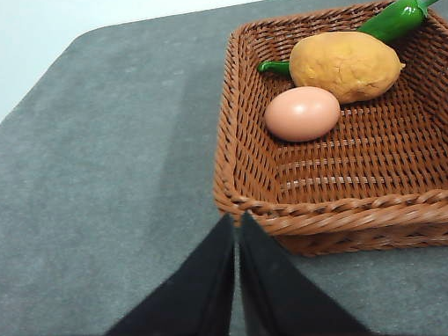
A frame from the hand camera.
Q: Determine the physical width of the smooth pinkish egg seen at (301, 113).
[1] 59 millimetres [2] 29 millimetres [3] 7 millimetres [4] 14 millimetres
A: [1]
Q: Estimate how far from the lens the glossy green pepper seen at (398, 18) is.
[1] 713 millimetres [2] 364 millimetres
A: [2]
Q: I need to know which is nearer the camera, the smooth pinkish egg seen at (301, 113) or the basket seen at (371, 212).
[1] the basket [2] the smooth pinkish egg
A: [1]
